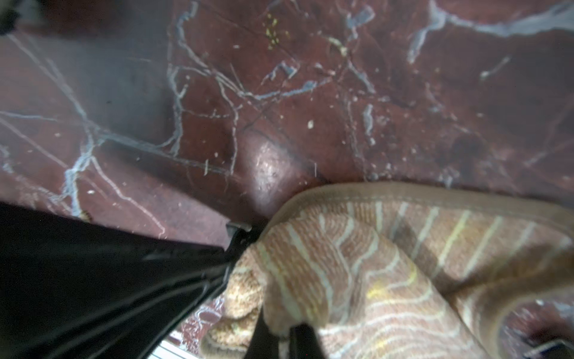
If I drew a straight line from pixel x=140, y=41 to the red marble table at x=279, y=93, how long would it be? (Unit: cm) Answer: About 6.2 cm
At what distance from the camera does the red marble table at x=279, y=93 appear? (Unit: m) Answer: About 0.084 m
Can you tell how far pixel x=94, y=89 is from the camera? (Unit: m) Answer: About 0.100 m
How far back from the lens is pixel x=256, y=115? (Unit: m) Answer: About 0.089 m
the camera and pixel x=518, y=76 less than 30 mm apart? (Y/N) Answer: N
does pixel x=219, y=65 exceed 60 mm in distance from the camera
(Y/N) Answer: Y
